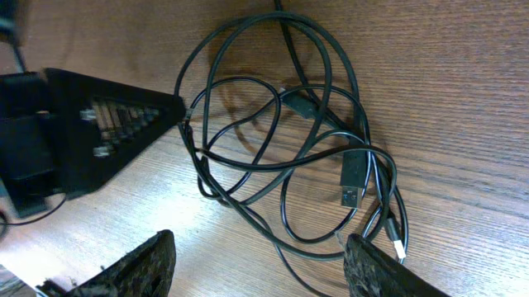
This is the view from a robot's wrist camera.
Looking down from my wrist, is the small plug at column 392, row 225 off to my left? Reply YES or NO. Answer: NO.
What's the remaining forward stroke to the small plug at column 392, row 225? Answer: 6.8 centimetres.
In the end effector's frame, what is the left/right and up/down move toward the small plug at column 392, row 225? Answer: Right: 8.6 centimetres and down: 4.9 centimetres.
